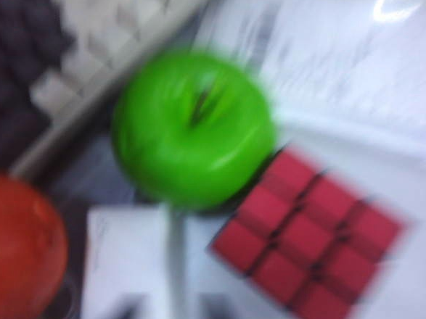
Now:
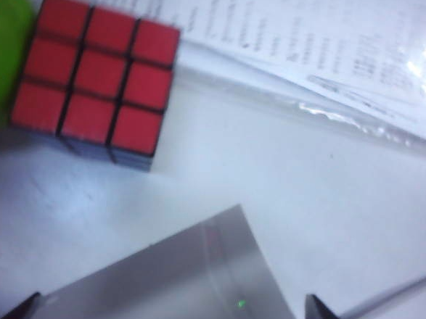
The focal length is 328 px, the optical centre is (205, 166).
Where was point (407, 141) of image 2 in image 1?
out of view
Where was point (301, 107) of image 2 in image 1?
out of view
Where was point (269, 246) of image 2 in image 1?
out of view
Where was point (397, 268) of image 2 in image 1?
out of view
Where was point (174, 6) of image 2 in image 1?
[359, 83]
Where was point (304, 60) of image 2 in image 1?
out of view
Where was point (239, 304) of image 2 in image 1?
out of view
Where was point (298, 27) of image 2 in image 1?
out of view
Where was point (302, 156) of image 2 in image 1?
out of view
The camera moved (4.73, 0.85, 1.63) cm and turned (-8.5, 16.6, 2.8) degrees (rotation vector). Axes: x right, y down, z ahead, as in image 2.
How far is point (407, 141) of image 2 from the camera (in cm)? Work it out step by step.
Same point in image 1: out of view, so can't triangulate
Estimated depth: about 21.8 cm
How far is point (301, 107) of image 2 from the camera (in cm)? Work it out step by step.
Same point in image 1: out of view, so can't triangulate
Estimated depth: about 20.6 cm
